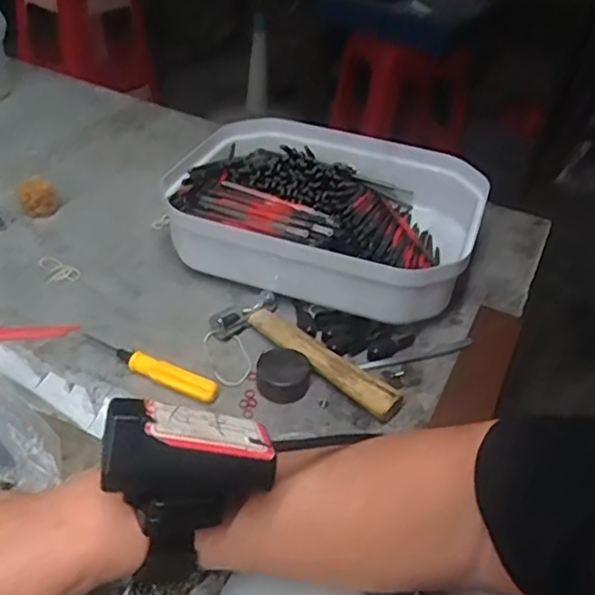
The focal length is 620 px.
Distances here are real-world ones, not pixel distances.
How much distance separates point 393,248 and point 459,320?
96 millimetres

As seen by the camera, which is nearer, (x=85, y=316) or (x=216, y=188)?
(x=85, y=316)

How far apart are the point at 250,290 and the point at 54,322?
0.162m

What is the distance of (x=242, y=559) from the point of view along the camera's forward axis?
0.279 m

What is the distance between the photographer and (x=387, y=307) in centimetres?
49.2

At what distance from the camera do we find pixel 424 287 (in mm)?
474

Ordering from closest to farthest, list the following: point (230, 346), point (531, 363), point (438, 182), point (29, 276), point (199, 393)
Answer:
point (199, 393) < point (230, 346) < point (29, 276) < point (438, 182) < point (531, 363)

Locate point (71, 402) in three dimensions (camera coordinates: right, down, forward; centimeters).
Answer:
(-15.9, 7.3, 43.4)

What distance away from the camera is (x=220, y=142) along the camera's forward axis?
0.647m

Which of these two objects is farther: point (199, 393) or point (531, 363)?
point (531, 363)

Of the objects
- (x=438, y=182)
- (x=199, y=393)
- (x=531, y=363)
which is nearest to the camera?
(x=199, y=393)

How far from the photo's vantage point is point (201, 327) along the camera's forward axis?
497 millimetres

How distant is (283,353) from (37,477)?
0.616 ft

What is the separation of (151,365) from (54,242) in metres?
0.210

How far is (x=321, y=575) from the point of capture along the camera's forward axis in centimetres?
29.1

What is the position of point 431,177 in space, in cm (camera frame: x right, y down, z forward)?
(14.0, -12.6, 64.8)

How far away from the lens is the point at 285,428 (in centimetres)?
42.5

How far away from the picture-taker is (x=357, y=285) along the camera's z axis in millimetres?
484

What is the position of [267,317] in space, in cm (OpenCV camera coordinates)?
(-2.4, 1.6, 50.0)

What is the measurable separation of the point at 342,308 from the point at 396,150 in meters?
0.220

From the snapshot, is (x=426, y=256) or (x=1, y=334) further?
(x=426, y=256)

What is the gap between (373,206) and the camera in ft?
2.003

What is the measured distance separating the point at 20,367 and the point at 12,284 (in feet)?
0.342
